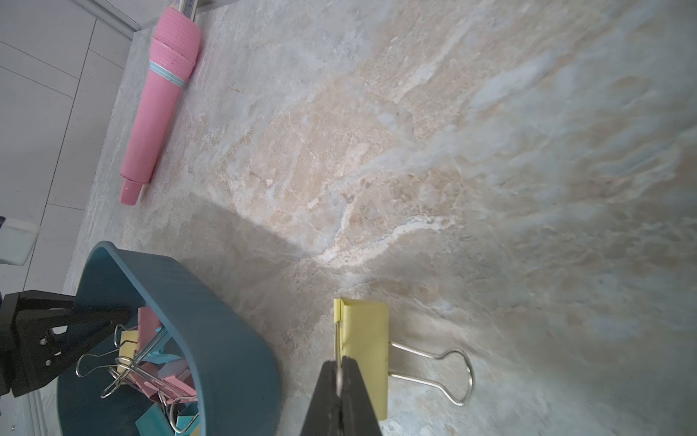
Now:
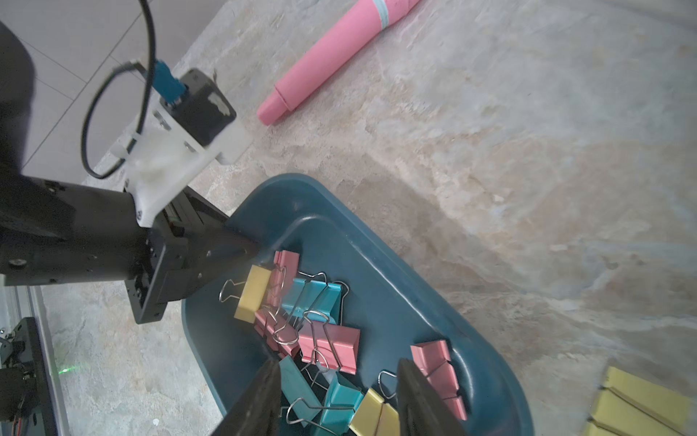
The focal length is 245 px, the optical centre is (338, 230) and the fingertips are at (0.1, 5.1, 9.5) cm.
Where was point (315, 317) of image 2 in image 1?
[171, 358]
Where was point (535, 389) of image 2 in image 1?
[321, 354]
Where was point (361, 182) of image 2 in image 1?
[191, 219]
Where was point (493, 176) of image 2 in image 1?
[263, 163]
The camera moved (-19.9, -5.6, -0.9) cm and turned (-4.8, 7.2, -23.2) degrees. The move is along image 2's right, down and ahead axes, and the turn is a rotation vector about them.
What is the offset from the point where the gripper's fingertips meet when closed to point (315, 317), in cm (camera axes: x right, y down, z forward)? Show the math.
Same point in image 1: (171, 358)
Lens distortion: small
With the camera's turn undone = (171, 358) rotated by (4.8, -7.2, 23.2) degrees = (90, 259)
Parallax in x = 90 - 315 = -225 px
Pixels from centre = 90 - 338 = -248 px
Depth = (focal length · move right - pixels from centre · move ahead) / parallax = (245 · (-19.9) - (-248) · (-0.9)) / (-225) = (-4875.5 - 223.2) / (-225) = -5098.7 / (-225) = 22.7 cm
Right of the camera ≈ -2.0 cm
Down from the camera ≈ 7.5 cm
Offset = (right, down, depth) - fingertips = (-2.0, 7.5, 22.7) - (0.1, 5.1, 9.5) = (-2.1, 2.4, 13.2) cm
Would the fingertips close on that exact spot? no
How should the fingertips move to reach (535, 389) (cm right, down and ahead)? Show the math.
Same point in image 1: (321, 354)
Lens distortion: small
With the camera's turn undone = (321, 354) rotated by (4.8, -7.2, 23.2) degrees = (248, 310)
Parallax in x = 248 - 535 = -287 px
Pixels from centre = 248 - 338 = -90 px
Depth = (focal length · move right - pixels from centre · move ahead) / parallax = (245 · (-19.9) - (-90) · (-0.9)) / (-287) = (-4875.5 - 81) / (-287) = -4956.5 / (-287) = 17.3 cm
Right of the camera ≈ 14.1 cm
Down from the camera ≈ 10.5 cm
Offset = (right, down, depth) - fingertips = (14.1, 10.5, 17.3) - (0.1, 5.1, 9.5) = (14.0, 5.4, 7.8) cm
Would the fingertips close on that exact spot? no
